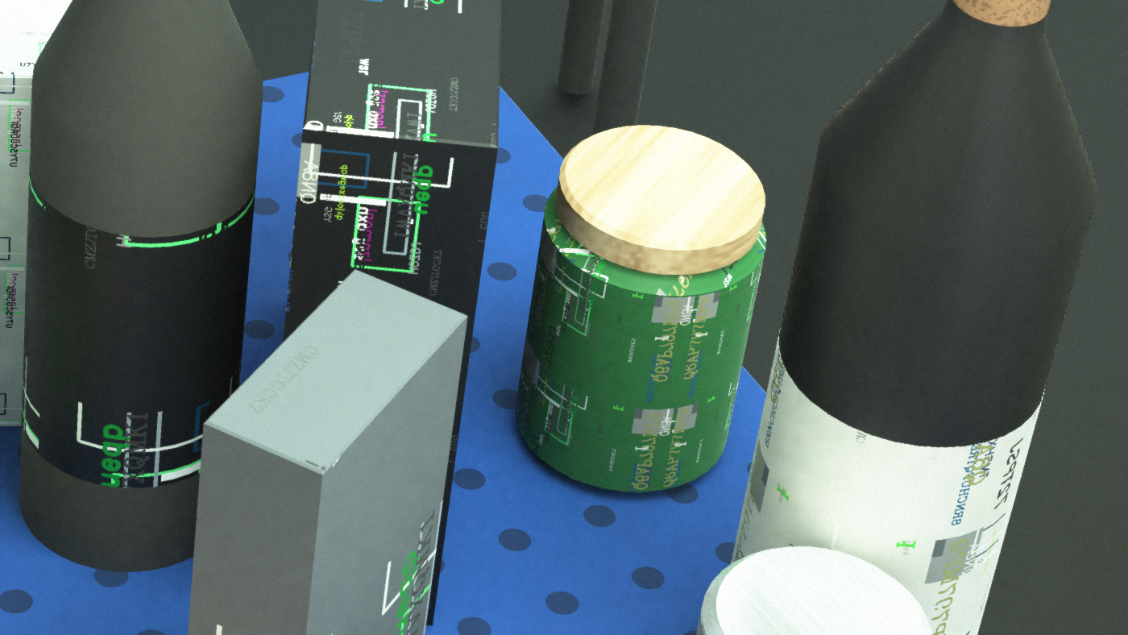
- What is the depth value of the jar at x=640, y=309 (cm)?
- 119.2 centimetres
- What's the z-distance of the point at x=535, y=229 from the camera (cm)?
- 137.7 centimetres
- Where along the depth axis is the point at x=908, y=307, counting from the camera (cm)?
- 102.0 centimetres
